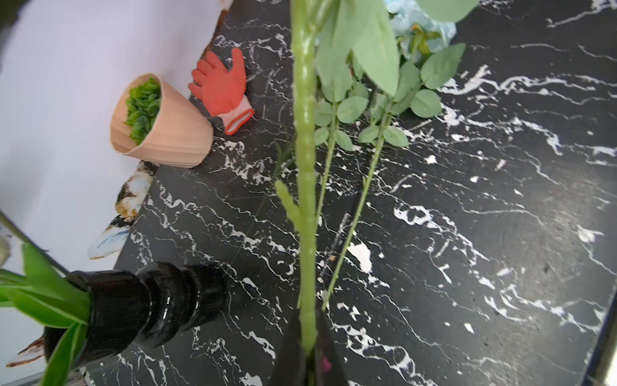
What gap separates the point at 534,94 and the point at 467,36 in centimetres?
11.0

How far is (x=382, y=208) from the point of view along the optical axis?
1.004 feet

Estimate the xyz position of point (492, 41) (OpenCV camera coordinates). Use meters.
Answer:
(0.236, -0.181, 0.291)

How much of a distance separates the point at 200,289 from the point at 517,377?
1.266 ft

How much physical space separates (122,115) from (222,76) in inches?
7.46

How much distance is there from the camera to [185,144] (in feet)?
1.299

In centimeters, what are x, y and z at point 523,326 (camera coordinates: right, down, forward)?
(21.6, 12.6, 23.1)

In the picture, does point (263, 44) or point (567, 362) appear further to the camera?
point (263, 44)

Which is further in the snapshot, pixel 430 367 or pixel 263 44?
pixel 263 44

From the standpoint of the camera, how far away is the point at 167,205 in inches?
18.66

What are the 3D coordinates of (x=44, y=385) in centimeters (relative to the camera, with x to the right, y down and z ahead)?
(-19.8, 13.5, 17.3)

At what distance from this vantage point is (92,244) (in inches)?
19.03

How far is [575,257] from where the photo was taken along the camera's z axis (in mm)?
225

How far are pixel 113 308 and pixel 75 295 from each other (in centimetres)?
4.1

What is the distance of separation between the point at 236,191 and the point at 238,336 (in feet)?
0.712

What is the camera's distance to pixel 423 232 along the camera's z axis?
281mm

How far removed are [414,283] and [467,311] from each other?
56mm

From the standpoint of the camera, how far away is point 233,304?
0.367 m

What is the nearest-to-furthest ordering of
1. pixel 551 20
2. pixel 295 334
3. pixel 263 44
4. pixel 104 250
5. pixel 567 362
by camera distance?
pixel 295 334, pixel 567 362, pixel 551 20, pixel 263 44, pixel 104 250

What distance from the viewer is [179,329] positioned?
31.9cm

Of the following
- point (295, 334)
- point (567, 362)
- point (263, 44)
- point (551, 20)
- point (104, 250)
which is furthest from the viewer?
point (104, 250)

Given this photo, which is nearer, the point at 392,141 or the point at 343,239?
the point at 392,141

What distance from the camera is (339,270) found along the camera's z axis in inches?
12.27
